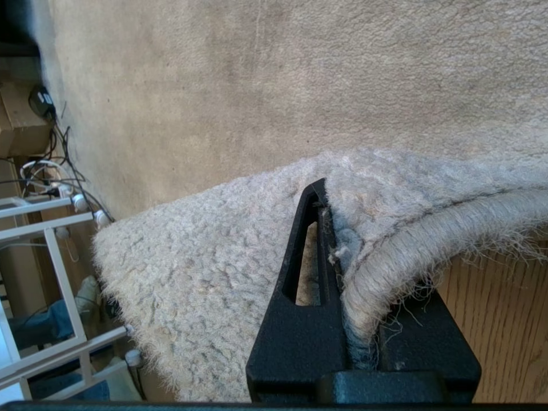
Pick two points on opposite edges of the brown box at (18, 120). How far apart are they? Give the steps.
Physical size ≈ 29.7 cm
Edges: (15, 79), (21, 155)
Size in the image = √((21 - 15)² + (155 - 79)²) = 76 px
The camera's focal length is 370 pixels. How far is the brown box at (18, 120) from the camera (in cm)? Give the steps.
Depth = focal length × physical size / size in the image = 370 × 29.7 / 76 = 144.6 cm
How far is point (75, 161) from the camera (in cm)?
125.6
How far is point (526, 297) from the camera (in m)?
0.300
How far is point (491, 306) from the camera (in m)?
0.321
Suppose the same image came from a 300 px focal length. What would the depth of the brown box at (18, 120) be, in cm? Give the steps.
Depth = focal length × physical size / size in the image = 300 × 29.7 / 76 = 117.2 cm
